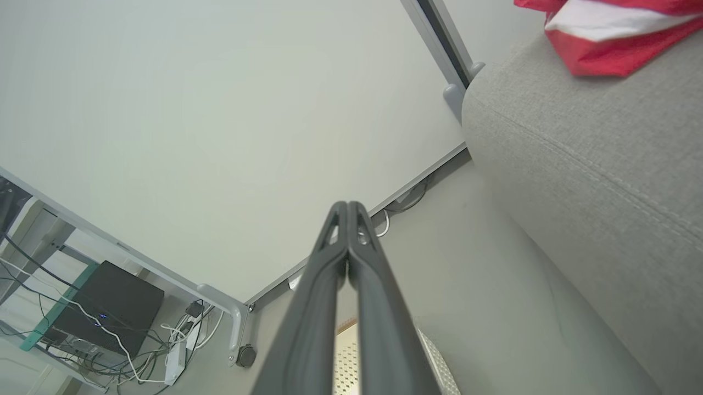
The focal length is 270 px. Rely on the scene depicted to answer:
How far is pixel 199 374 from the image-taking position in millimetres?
986

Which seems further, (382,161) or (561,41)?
(382,161)

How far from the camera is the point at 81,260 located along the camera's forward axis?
5.476 feet

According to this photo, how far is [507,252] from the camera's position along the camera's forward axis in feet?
1.798

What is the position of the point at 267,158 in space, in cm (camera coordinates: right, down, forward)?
(-20.8, -9.3, 68.2)

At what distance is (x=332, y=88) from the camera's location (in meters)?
0.617

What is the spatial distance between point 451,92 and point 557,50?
41.6 cm

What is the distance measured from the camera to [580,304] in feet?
1.352

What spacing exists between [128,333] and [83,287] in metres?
0.359

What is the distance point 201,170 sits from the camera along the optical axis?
674 millimetres

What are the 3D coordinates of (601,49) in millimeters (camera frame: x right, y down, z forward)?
(204, -119, 205)

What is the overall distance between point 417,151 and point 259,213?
474 mm

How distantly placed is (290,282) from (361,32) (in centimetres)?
78.3

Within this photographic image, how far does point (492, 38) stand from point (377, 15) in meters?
0.280

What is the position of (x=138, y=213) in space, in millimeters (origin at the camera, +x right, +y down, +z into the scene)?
(-569, 48, 712)

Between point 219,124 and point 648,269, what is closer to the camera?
point 648,269

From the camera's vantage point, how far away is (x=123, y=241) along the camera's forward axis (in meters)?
0.753

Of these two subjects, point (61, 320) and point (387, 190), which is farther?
point (61, 320)

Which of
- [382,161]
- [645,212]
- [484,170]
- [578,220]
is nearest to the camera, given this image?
[645,212]

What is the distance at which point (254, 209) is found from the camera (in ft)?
2.472

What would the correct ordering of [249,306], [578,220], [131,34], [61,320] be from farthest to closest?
[61,320] > [249,306] > [131,34] > [578,220]

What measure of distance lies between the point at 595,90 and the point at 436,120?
0.488m

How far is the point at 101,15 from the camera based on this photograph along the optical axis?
485 mm
